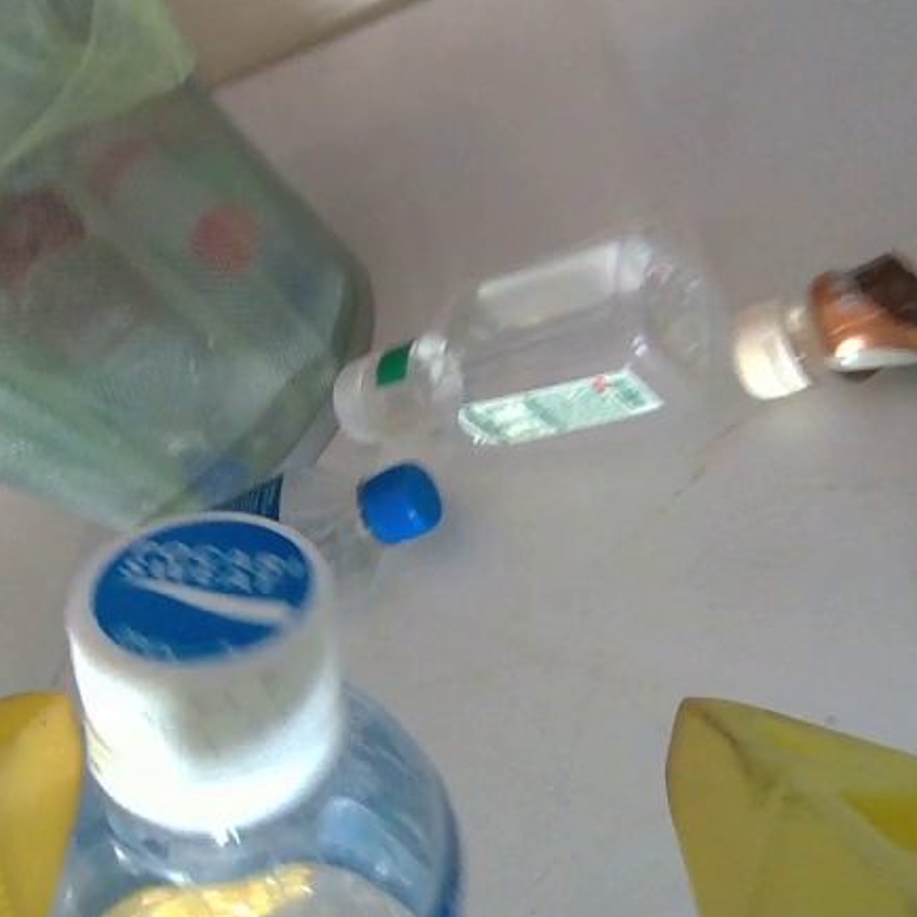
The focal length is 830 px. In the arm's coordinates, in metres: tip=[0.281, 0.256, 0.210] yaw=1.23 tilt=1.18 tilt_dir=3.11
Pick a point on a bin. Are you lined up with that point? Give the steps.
Bin: pixel (7, 294)
Spot straight below the gripper: (810, 901)
Offset right in the picture ≈ -0.184 m
Offset up in the picture ≈ 0.196 m
Picture right, in the arm's axes = (cos(yaw), sin(yaw)) = (cos(1.23), sin(1.23)) = (0.334, 0.942)
Picture up, in the arm's axes = (-sin(yaw), cos(yaw)) = (-0.942, 0.334)
Move = offset right × picture right + offset up × picture up = -0.184 × (0.334, 0.942) + 0.196 × (-0.942, 0.334) = (-0.246, -0.108) m
New position = tip + move = (0.281, 0.256) + (-0.246, -0.108) = (0.035, 0.148) m
Length of the move = √((-0.246)² + (-0.108)²) = 0.269 m
Lined up (within 0.02 m)? 0.269 ≥ 0.02, so no
